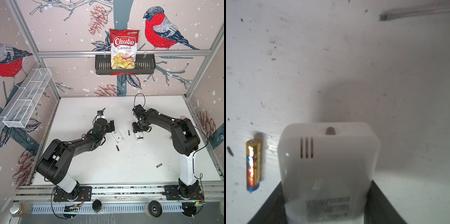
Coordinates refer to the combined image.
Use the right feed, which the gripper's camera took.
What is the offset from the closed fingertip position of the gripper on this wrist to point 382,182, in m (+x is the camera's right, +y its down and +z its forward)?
(0.047, 0.007, 0.016)

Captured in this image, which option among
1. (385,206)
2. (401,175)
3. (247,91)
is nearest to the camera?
(385,206)

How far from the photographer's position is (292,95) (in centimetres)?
9.0

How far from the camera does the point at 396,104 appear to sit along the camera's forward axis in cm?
9.4

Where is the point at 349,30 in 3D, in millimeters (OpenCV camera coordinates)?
(7, -49, 81)

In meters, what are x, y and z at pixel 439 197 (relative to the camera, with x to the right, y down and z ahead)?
(0.085, 0.068, 0.115)

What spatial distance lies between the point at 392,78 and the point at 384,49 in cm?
1.9

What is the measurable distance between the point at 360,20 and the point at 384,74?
3.6cm

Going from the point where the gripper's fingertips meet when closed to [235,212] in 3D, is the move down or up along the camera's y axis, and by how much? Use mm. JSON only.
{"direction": "down", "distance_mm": 45}

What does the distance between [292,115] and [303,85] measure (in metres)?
0.023

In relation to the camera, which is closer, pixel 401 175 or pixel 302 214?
pixel 302 214

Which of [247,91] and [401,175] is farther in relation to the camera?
[401,175]

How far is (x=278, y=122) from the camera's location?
9.5cm

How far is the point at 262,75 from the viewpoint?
0.282 feet

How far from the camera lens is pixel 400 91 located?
0.302ft

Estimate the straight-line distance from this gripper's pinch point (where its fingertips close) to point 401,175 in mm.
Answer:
63

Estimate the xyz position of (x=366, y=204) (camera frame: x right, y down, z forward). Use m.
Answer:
(0.018, 0.055, 0.082)

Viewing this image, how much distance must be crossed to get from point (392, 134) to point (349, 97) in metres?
0.042

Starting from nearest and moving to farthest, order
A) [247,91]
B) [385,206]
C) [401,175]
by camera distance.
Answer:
1. [385,206]
2. [247,91]
3. [401,175]

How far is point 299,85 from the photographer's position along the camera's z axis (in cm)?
8.8

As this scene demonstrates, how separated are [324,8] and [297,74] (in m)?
0.042

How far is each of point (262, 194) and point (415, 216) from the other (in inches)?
5.53

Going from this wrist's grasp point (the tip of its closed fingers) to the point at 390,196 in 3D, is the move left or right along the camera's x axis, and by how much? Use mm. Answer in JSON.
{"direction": "right", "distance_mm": 55}

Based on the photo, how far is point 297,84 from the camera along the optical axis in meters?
0.088

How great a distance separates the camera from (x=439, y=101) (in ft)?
0.309

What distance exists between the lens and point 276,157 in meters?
0.103
